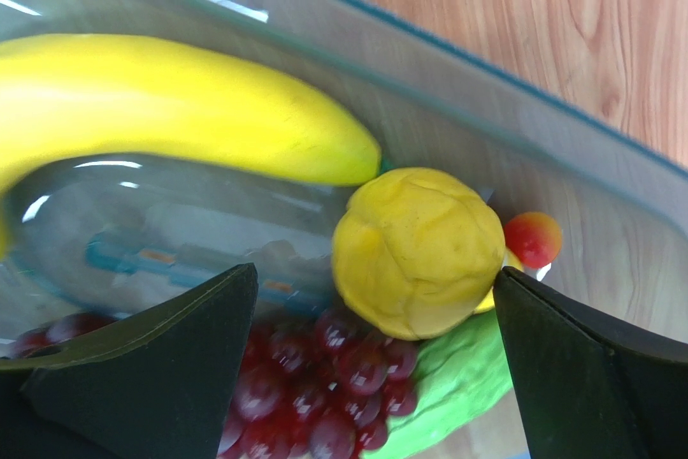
[INFO] the knobbly yellow fruit seen at (418, 254) distance (gripper tips): 23 mm.
